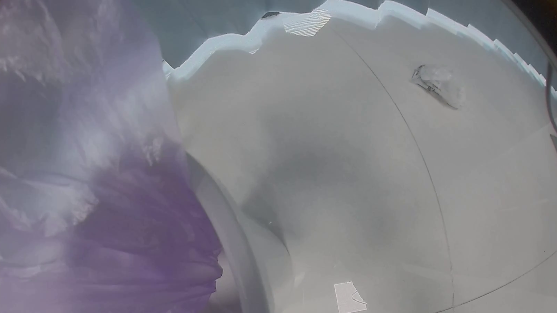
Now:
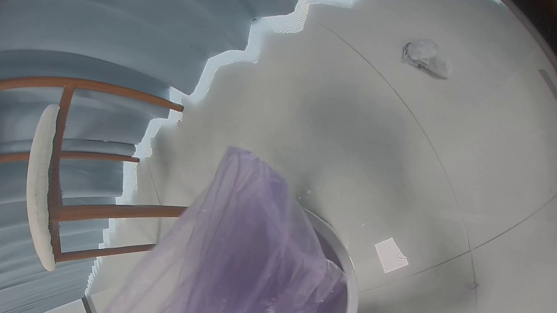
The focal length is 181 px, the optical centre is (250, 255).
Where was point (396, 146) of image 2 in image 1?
[386, 167]
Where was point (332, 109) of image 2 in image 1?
[319, 112]
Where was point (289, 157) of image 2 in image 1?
[253, 154]
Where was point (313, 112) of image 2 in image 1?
[296, 111]
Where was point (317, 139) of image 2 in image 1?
[292, 140]
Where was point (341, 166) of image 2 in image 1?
[313, 176]
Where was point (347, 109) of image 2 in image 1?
[337, 115]
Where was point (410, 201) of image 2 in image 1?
[391, 237]
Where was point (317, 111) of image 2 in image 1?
[301, 110]
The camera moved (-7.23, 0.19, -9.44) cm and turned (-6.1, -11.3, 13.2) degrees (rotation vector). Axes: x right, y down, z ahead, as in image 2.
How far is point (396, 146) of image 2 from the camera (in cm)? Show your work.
Same point in image 1: (386, 167)
Lens distortion: too large to triangulate
Estimated depth ≈ 26.6 cm
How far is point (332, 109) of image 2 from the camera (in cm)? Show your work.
Same point in image 1: (319, 112)
Lens distortion: too large to triangulate
Estimated depth ≈ 30.7 cm
